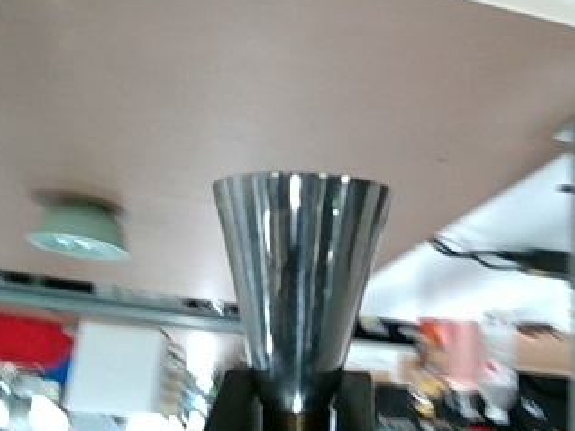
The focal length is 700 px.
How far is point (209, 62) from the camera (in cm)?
55.4
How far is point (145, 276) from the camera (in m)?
1.483
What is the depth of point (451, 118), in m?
0.610
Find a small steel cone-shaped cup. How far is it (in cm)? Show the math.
Position in the image: (303, 229)
Endpoints: (298, 174), (339, 379)
Size in pixels = sqrt((339 - 298)^2 + (379 - 174)^2) = 209 px
True size ≈ 4.6 cm
Depth = focal length * true size / size in pixels = 700 * 4.6 / 209 = 15.4 cm
